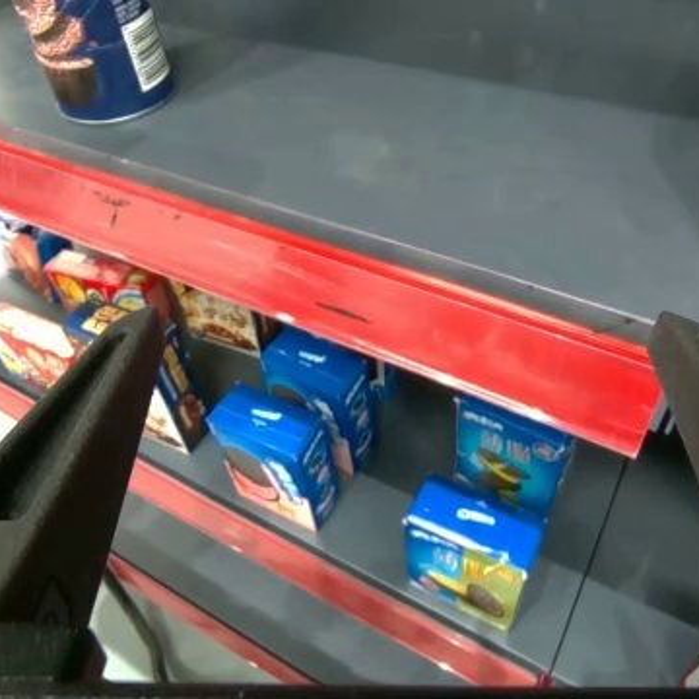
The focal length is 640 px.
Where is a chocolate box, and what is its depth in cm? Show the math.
Location: (474, 536)
Endpoints: (404, 522), (527, 575)
Size in the image = √((527 - 404)² + (575 - 522)²) = 134 px
Real size ≈ 10.1 cm
Distance from the camera = focal length · real size / size in the image = 640 · 10.1 / 134 = 48.2 cm
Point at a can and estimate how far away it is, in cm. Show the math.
Location: (99, 49)
Endpoints: (43, 68), (158, 32)
Size in the image = √((158 - 43)² + (68 - 32)²) = 121 px
Real size ≈ 6.2 cm
Distance from the camera = focal length · real size / size in the image = 640 · 6.2 / 121 = 32.8 cm
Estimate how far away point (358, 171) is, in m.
0.299
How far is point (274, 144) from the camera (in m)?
0.322
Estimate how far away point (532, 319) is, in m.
0.235
